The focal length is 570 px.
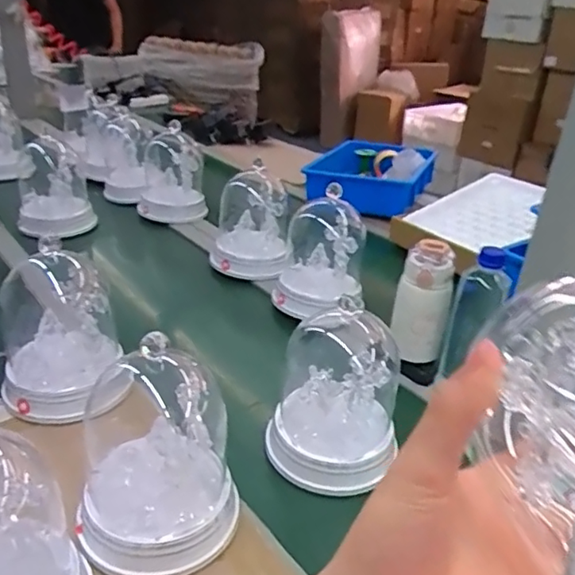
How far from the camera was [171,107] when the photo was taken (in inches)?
96.11

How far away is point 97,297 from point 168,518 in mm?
295

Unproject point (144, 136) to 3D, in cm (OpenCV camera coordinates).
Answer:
(-33.9, -35.8, 135.4)

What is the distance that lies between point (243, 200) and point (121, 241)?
0.36m

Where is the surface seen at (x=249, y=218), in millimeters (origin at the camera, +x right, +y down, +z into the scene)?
(-72, -133, 1095)

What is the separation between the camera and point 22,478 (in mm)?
421

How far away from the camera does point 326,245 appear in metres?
0.96

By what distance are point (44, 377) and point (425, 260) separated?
498 mm

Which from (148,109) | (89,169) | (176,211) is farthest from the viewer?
(148,109)

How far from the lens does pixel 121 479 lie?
1.757 ft

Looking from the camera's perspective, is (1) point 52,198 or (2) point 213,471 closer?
(2) point 213,471

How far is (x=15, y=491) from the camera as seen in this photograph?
424 mm

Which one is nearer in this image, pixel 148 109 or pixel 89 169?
pixel 89 169

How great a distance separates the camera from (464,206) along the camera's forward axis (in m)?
1.37

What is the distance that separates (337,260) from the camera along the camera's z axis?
0.95 metres

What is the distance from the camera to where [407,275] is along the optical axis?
2.492ft

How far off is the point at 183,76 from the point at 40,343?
2.23 meters

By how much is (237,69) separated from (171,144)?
1.67m

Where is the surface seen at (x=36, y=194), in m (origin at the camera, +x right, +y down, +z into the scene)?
(-0.517, -0.192, 1.177)

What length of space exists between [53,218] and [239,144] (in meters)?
0.96

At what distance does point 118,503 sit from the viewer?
52.5cm

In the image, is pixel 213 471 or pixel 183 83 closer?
pixel 213 471

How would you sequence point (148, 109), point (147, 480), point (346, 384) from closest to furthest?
point (147, 480)
point (346, 384)
point (148, 109)
